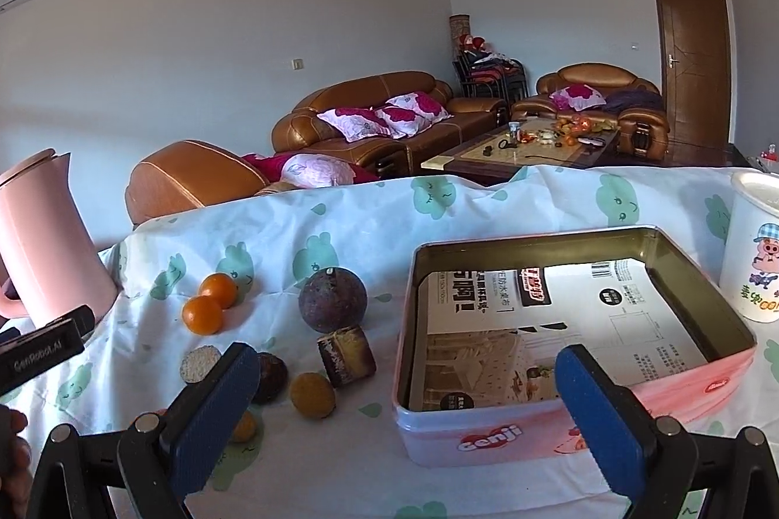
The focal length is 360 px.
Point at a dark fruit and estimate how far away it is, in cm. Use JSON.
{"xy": [331, 301], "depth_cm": 24.0}
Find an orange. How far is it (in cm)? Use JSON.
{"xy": [201, 314], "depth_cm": 26.4}
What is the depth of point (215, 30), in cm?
194.3
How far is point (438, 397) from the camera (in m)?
0.194
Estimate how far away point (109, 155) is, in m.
1.601
